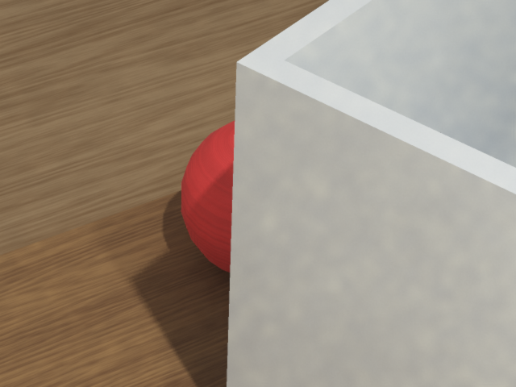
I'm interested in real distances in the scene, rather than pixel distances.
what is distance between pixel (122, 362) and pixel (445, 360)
17 centimeters
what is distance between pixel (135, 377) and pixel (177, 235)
9 centimeters
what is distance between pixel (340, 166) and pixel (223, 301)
19 centimeters
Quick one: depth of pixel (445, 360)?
50 centimeters
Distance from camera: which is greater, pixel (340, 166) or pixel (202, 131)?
pixel (202, 131)
